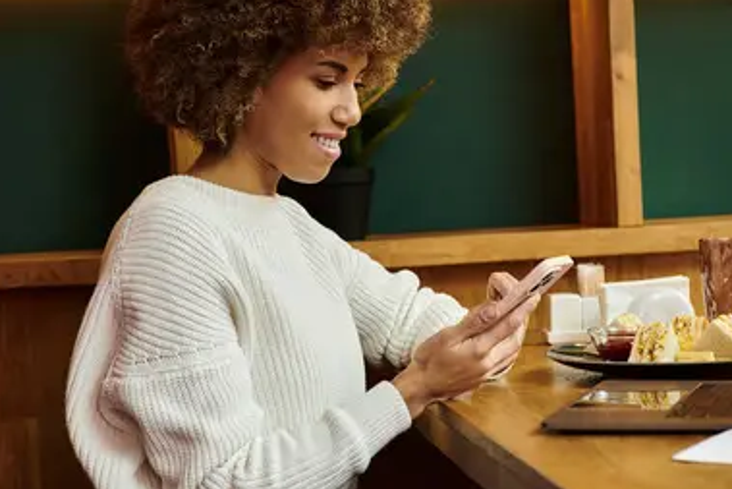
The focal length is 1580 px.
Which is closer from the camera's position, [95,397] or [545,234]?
[95,397]

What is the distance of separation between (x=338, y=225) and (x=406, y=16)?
0.64 metres

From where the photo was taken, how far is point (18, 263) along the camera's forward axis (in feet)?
8.67

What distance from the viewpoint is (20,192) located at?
2964mm

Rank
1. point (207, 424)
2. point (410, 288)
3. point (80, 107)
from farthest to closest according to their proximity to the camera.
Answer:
1. point (80, 107)
2. point (410, 288)
3. point (207, 424)

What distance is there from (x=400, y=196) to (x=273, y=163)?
98cm

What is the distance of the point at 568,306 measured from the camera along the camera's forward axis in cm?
243

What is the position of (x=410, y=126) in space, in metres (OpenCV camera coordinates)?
(0.09, -0.23, 3.08)

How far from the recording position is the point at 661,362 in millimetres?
2007

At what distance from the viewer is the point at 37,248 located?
2963 millimetres

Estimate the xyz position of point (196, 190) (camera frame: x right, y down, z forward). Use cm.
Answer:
(-22, -7, 204)

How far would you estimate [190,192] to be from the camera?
2.01 meters

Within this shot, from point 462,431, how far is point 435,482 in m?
1.01

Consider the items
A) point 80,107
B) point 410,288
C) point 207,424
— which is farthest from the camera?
point 80,107

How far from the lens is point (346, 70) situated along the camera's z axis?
2135mm

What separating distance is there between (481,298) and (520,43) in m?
0.58

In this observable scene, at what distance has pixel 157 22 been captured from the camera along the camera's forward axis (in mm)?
2156

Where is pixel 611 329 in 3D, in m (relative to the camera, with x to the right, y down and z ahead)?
(0.33, 0.12, 2.13)

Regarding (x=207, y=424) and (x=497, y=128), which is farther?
(x=497, y=128)

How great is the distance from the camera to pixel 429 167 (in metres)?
3.09

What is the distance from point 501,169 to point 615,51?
1.28 feet

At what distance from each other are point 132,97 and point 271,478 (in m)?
1.37

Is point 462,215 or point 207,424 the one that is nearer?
point 207,424
